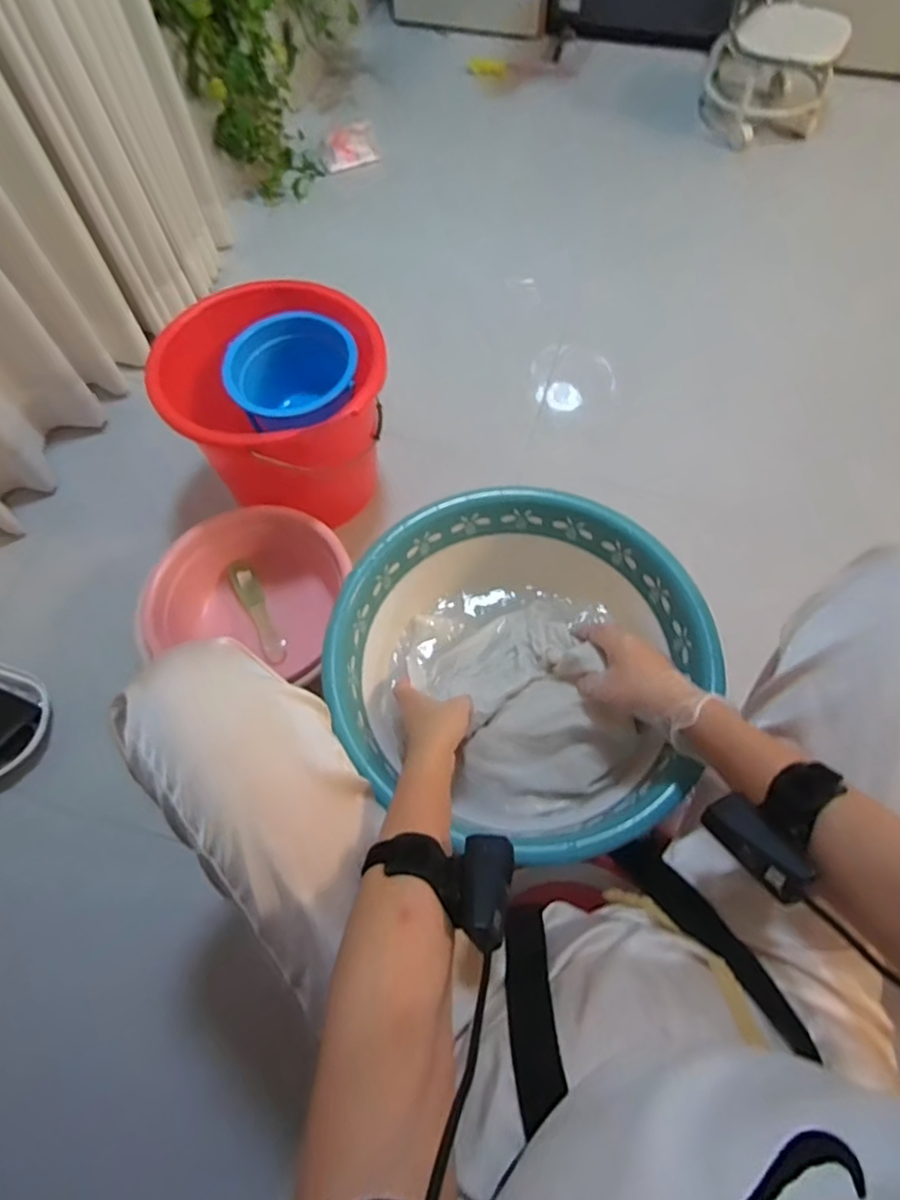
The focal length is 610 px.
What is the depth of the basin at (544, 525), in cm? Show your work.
Edges: (321, 675), (724, 675)
True size ≈ 42.4 cm
Apparent size = 724 − 321 = 403 px
Distance from the camera = focal length × true size ÷ apparent size = 610 × 42.4 ÷ 403 = 64.2 cm
